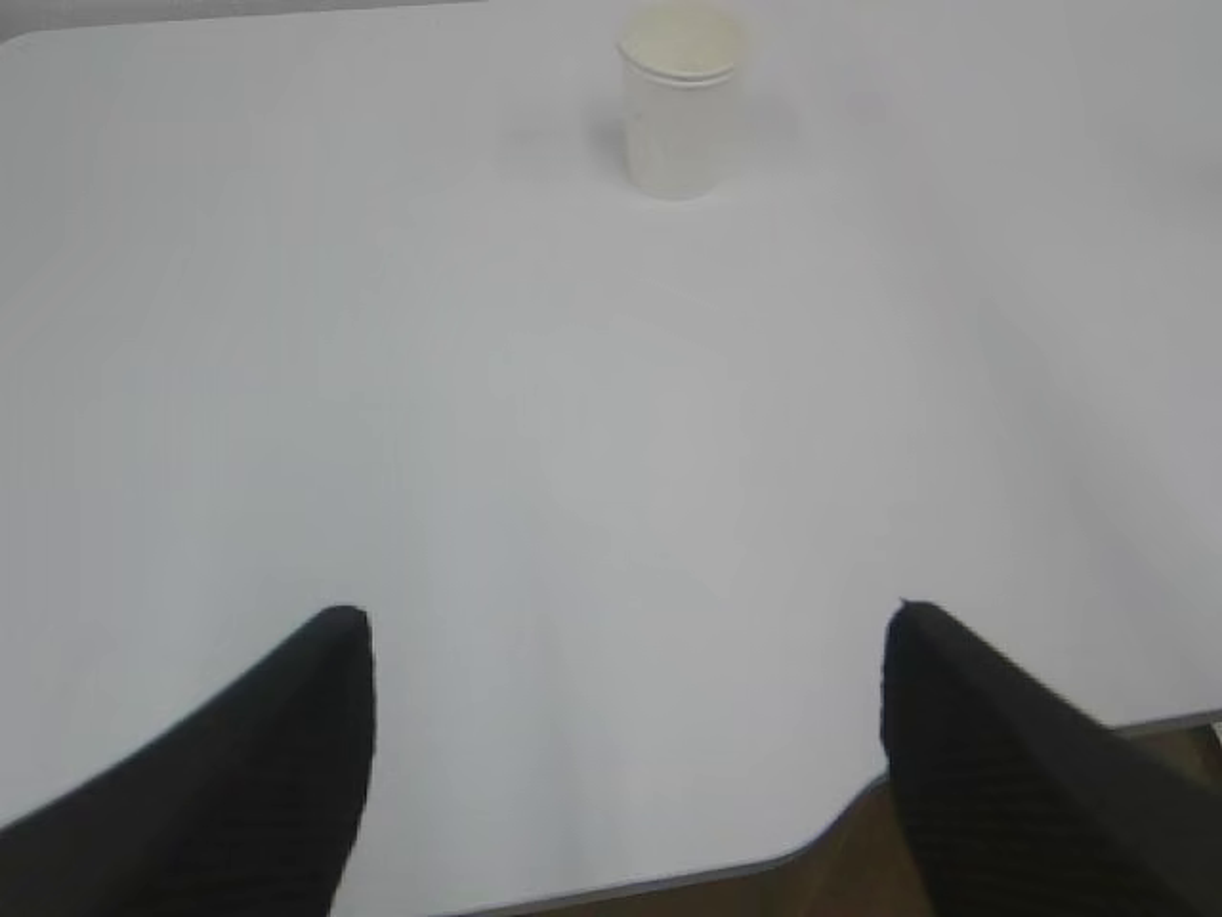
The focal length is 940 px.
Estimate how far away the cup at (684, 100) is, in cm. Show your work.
Real size ~ 5.9 cm
Opposite edges: (625, 100), (736, 100)
Size in the image = 736 - 625 = 111 px
Distance = focal length * real size / size in the image = 940 * 5.9 / 111 = 50.0 cm
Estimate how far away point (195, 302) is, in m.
0.496
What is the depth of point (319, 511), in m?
0.420
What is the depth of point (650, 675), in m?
0.375
